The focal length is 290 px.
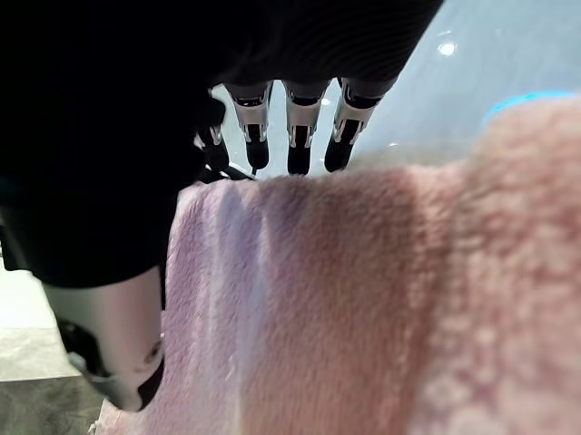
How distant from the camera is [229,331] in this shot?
15.9 centimetres

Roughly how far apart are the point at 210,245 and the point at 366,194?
9.0 cm

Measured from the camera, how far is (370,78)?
0.09 meters

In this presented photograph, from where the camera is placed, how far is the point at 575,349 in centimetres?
7.6

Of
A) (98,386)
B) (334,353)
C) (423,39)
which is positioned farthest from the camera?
(423,39)

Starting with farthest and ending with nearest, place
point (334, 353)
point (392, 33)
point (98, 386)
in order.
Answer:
point (334, 353)
point (98, 386)
point (392, 33)

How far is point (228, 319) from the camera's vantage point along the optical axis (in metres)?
0.16

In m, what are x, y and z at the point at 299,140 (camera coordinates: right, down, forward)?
(0.013, -0.051, 0.161)

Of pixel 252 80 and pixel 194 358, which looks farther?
pixel 194 358

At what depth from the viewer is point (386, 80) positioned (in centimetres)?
10.2

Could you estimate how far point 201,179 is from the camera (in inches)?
6.36

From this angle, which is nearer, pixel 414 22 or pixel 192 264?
pixel 414 22

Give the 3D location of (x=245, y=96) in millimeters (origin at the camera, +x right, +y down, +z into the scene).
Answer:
(-13, -57, 120)

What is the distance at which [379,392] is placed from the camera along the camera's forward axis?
11.7 cm

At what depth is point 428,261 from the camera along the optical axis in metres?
0.11

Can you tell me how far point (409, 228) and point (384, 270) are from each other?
0.02 meters

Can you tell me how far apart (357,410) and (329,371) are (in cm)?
1.9

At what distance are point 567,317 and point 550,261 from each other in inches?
0.65

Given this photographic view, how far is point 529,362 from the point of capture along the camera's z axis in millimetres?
82

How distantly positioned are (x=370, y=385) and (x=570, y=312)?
7.2 cm

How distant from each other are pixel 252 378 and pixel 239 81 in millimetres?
139

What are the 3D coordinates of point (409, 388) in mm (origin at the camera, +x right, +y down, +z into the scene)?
(50, 59, 108)

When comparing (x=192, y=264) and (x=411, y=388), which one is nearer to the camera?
(x=411, y=388)
